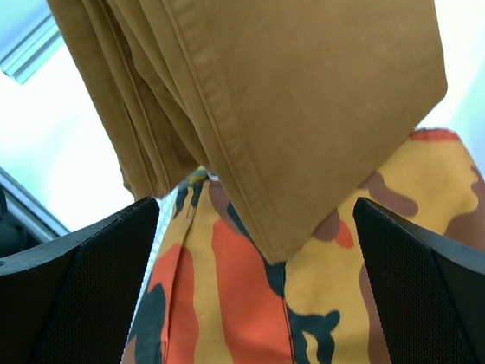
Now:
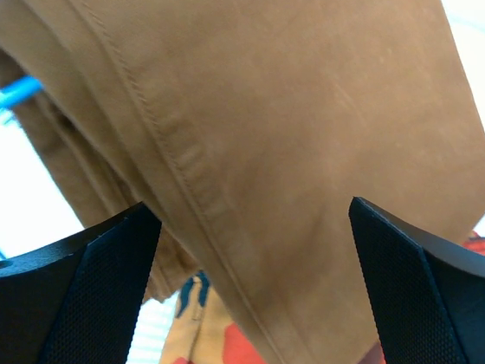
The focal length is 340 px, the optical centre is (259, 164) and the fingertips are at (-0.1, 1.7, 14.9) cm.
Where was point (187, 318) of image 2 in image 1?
[181, 218]
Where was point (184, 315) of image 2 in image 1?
[179, 215]
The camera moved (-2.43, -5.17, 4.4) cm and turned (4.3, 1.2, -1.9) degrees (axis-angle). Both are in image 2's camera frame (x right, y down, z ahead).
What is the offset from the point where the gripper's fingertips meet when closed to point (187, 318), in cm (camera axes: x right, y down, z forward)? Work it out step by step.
In image 1: (181, 218)
Lens distortion: small
With the camera's turn undone = (181, 218) rotated by (-4.3, -1.2, 1.9) degrees = (170, 242)
Disparity in y = 242 - 318 = -76 px
Pixels from centre = 242 - 164 = 78 px
Depth = (focal length * move down - pixels from centre * move ahead) / disparity = (340 * (-5.17) - 78 * 4.4) / (-76) = (-1757.8 - 343.2) / (-76) = -2101 / (-76) = 27.6 cm
Right of the camera = (x - centre x) * depth / focal length = (187 - 259) * 27.6 / 340 = -5.8 cm
Down from the camera = (y - centre y) * depth / focal length = (318 - 164) * 27.6 / 340 = 12.5 cm
Offset = (right, down, depth) - fingertips = (-5.8, 12.5, 27.6) - (-0.1, 1.7, 14.9) = (-5.7, 10.8, 12.7) cm
If I closed now, would that point be between the fingertips? no
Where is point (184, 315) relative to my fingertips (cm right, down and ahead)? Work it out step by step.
In image 1: (179, 215)
Lens distortion: small
With the camera's turn undone = (179, 215) rotated by (-4.3, -1.2, 1.9) degrees = (168, 239)
Disparity in y = 239 - 315 = -76 px
Pixels from centre = 239 - 164 = 75 px
Depth = (focal length * move down - pixels from centre * move ahead) / disparity = (340 * (-5.17) - 75 * 4.4) / (-76) = (-1757.8 - 330) / (-76) = -2087.8 / (-76) = 27.5 cm
Right of the camera = (x - centre x) * depth / focal length = (184 - 259) * 27.5 / 340 = -6.1 cm
Down from the camera = (y - centre y) * depth / focal length = (315 - 164) * 27.5 / 340 = 12.2 cm
Offset = (right, down, depth) - fingertips = (-6.1, 12.2, 27.5) - (-0.1, 1.7, 14.9) = (-6.0, 10.5, 12.6) cm
If I closed now, would that point be between the fingertips? no
